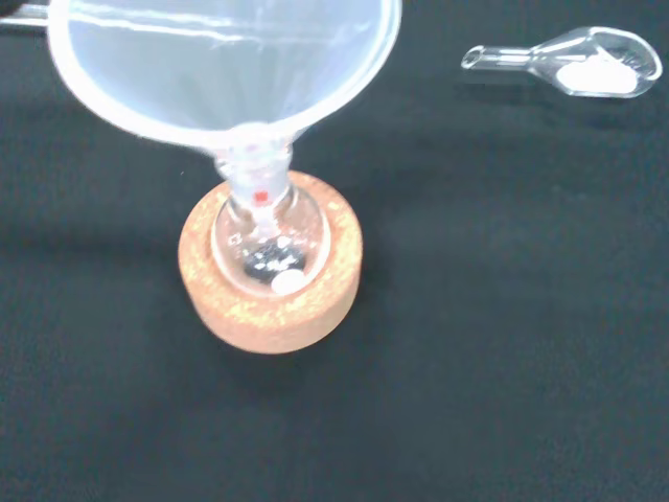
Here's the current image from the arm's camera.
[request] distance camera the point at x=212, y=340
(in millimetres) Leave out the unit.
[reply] 282
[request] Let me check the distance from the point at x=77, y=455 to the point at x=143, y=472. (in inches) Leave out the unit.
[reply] 1.1
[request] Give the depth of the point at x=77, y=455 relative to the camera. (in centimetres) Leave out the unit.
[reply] 25.8
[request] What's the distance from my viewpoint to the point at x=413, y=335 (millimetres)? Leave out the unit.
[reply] 286
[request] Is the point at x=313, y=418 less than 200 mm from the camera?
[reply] No
